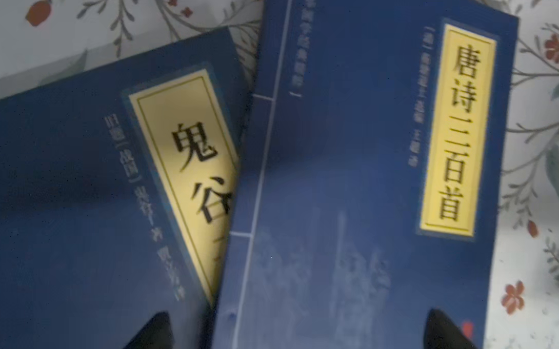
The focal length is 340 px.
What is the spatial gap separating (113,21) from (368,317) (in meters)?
0.156

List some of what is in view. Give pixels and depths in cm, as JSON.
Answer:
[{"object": "thin navy paperback", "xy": [362, 172], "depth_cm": 14.8}]

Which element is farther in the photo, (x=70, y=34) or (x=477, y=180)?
(x=477, y=180)

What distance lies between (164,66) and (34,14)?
0.171 feet

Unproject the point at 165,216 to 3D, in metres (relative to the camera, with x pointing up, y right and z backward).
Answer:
(-0.014, -0.044, -0.138)

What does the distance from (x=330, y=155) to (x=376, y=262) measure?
0.162ft

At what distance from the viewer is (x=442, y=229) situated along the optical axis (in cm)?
16.2

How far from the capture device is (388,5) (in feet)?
0.475

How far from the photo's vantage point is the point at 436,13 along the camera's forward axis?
15.2 centimetres

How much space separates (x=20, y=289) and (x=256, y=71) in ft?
0.365

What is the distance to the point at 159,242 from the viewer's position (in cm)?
13.9

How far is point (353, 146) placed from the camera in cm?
14.5

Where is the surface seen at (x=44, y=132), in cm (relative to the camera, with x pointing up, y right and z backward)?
(1.5, -8.3, -12.6)

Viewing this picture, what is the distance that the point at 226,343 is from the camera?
13.6cm

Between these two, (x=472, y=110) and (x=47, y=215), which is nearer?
(x=47, y=215)

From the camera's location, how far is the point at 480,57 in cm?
15.9

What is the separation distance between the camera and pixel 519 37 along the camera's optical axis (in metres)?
0.175

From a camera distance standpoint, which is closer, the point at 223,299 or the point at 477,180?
the point at 223,299
